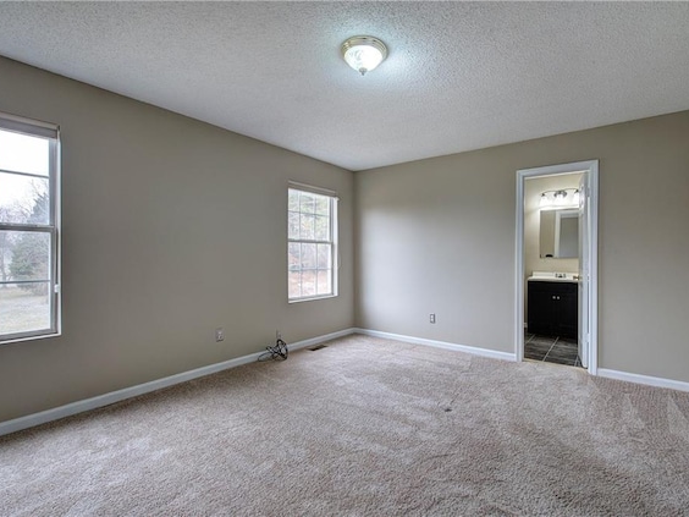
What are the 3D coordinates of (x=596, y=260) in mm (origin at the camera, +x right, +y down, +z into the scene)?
(2489, 24, 3452)

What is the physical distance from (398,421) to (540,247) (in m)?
4.28

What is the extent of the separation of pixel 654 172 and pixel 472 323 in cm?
232

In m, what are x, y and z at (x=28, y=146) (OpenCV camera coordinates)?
(-2.20, -0.79, 2.66)

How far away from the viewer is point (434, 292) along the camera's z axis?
4.64m

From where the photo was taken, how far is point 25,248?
8.70ft

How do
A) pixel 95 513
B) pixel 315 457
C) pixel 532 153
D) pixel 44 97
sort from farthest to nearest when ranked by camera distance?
pixel 532 153 → pixel 44 97 → pixel 315 457 → pixel 95 513

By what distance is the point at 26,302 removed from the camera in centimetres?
265

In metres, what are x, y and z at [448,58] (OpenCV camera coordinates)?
(0.68, -1.29, 2.30)

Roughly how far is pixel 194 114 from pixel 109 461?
9.15 ft

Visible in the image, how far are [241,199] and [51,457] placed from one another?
2.57 meters

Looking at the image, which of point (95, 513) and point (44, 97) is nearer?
point (95, 513)

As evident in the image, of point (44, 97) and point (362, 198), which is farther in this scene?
point (362, 198)

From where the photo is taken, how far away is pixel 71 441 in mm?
2407

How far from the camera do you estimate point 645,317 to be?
3225 millimetres

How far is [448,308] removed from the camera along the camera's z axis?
4.51 m

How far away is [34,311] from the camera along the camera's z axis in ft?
8.81

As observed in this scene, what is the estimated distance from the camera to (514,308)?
158 inches

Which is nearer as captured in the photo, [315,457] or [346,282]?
[315,457]

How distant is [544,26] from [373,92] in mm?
1238

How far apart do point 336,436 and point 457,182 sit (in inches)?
129

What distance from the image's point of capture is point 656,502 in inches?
66.3

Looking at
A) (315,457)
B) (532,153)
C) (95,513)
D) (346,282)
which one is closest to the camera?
(95,513)
